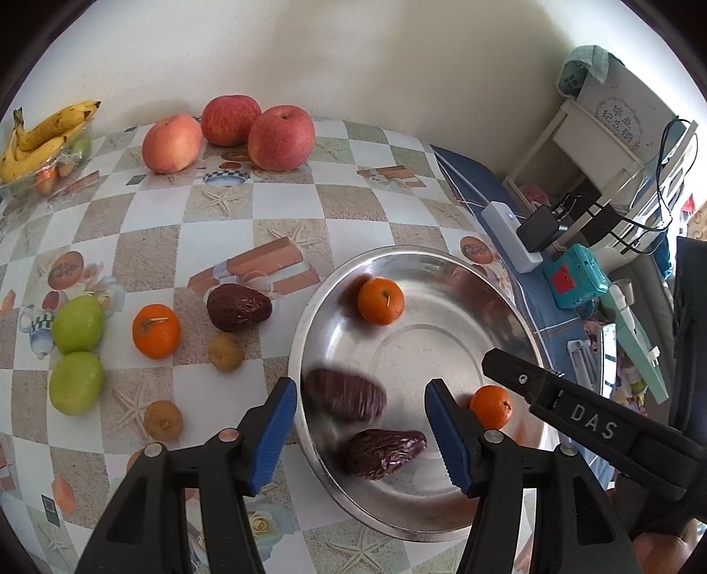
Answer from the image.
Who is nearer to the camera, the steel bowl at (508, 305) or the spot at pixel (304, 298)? The spot at pixel (304, 298)
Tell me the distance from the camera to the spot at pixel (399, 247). Around 212mm
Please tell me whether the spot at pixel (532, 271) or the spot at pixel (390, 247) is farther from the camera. The spot at pixel (532, 271)
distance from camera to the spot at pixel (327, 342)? Around 182mm
